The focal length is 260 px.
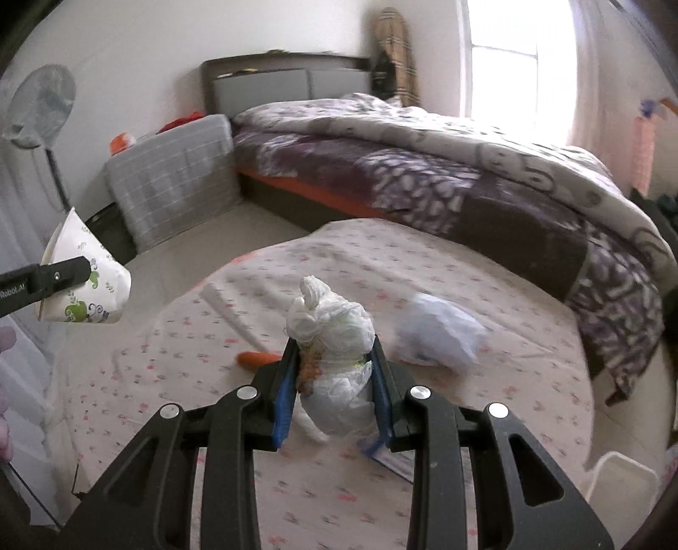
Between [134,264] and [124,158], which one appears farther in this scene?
[134,264]

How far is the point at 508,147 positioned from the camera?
1.483ft

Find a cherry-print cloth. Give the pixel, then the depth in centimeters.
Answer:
[381, 270], 38.2 centimeters

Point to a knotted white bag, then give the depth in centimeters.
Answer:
(334, 355), 9.5 centimeters

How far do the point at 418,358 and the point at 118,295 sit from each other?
281 millimetres

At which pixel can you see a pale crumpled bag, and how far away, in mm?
(440, 334), 218 mm

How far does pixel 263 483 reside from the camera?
181 millimetres

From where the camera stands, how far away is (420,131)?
0.61m

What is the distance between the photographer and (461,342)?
20.5cm

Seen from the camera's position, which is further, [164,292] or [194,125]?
[194,125]

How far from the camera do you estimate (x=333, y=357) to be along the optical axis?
0.313 feet

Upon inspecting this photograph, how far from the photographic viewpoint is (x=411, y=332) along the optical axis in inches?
9.59

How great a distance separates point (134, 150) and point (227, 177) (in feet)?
1.69

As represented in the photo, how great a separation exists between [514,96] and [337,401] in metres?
2.68

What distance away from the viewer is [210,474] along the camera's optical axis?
0.141 ft

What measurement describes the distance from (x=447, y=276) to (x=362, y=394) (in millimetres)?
322

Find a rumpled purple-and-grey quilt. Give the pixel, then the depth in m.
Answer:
(487, 169), 0.495 m

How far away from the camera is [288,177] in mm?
872

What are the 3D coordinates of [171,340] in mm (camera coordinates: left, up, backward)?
(229, -85, -312)

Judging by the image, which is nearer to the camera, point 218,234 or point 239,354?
point 239,354

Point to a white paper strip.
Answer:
[309, 426]

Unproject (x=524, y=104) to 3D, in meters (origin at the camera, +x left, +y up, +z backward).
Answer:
(-1.671, 1.541, -1.414)
